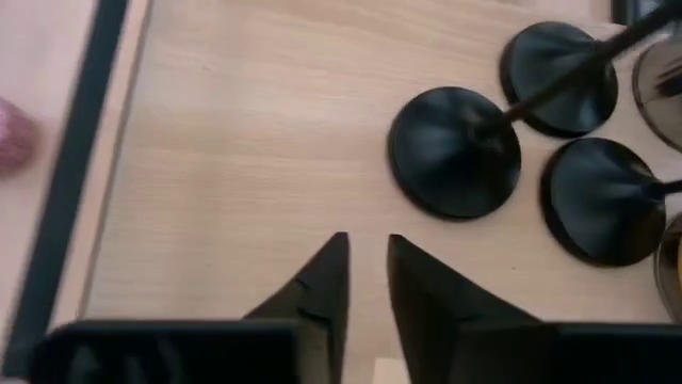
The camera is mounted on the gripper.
Say the depth of point (190, 69). Measure in centimeters. Number only.
Answer:
16.1
How far from the camera would you say point (283, 54) is? Measure in centimeters. Number only.
Answer:
17.2
Tell me the distance between the camera and point (596, 274). Measure in centimeters. Number only.
Answer:
17.1
How far away does point (554, 205) sit from the point where this was shot? Measure in centimeters. Number only.
Answer:
17.0
Now determine: point (307, 16) or point (129, 270), which is farther from the camera?
Answer:
point (307, 16)
What is the true 3D distance from point (307, 16) to point (596, 274)? Measure in centimeters. Number only.
Answer:
19.7
